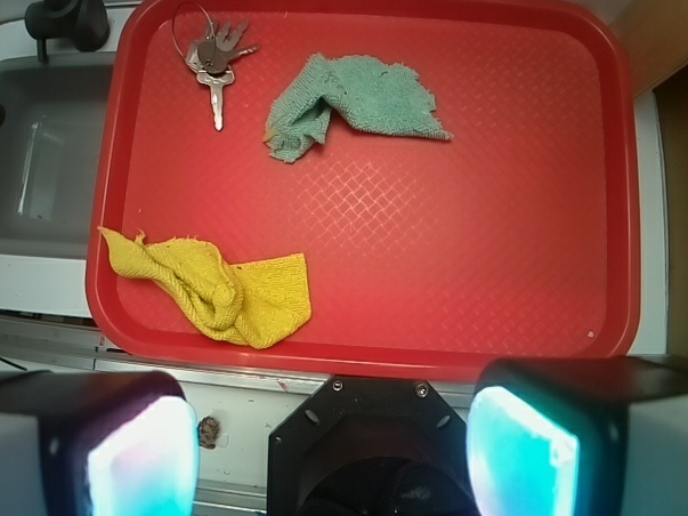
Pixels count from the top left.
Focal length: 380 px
What is the distance between the camera and pixel 18,99? I need it in centimeters. Digits only.
31.2
Find the depth of pixel 536,125. I need it in centimeters. Digits only.
31.0
Locate any keys with one point.
213,59
how far is pixel 472,171 from the blue-green cloth near 354,101 in real life
I need it in centimeters. Digits only.
11.0
What's the as-the-crow-flies distance from pixel 356,288 to the yellow cloth near 229,288? I need it in centimeters. Digits only.
9.5
